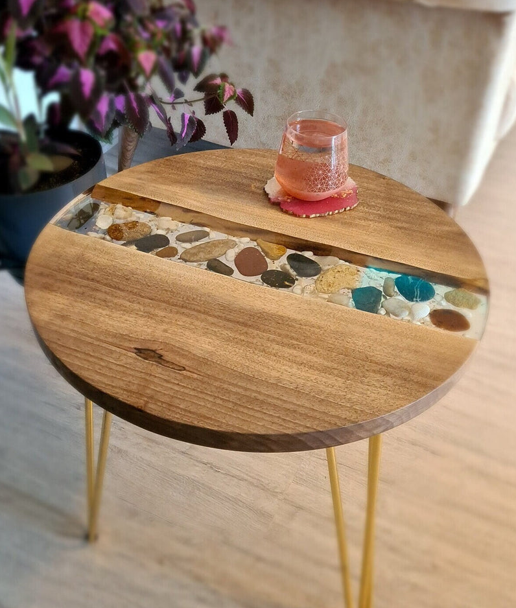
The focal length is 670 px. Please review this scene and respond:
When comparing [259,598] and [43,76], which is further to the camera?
[259,598]

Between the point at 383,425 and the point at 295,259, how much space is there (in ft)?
0.55

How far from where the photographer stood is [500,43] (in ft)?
2.19

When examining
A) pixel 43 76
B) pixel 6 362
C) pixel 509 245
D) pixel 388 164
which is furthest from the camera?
pixel 509 245

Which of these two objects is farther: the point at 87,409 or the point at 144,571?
the point at 144,571

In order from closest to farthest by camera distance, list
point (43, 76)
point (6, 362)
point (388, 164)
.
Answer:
point (43, 76), point (388, 164), point (6, 362)

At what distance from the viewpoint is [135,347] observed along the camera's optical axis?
0.47 metres

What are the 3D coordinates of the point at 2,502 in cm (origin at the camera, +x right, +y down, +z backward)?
(-33, 26, -88)

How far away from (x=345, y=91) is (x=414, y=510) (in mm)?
525

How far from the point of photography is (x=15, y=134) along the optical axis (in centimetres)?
30

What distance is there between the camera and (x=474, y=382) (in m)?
0.96

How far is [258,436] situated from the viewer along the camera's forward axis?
17.0 inches

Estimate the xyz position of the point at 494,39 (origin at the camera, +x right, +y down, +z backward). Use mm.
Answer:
(232, -260, -660)

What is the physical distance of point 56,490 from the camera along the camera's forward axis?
86cm

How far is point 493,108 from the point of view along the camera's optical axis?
2.39ft

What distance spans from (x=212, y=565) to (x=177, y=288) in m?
0.44

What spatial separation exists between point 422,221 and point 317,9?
0.23 meters

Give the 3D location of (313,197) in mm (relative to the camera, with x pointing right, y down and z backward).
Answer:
(49, -94, -588)

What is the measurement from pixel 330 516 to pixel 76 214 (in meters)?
0.36

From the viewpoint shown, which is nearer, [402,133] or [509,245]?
[402,133]

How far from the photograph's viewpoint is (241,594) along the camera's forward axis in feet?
2.69

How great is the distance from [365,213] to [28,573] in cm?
61

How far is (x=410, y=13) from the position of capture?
24.5 inches
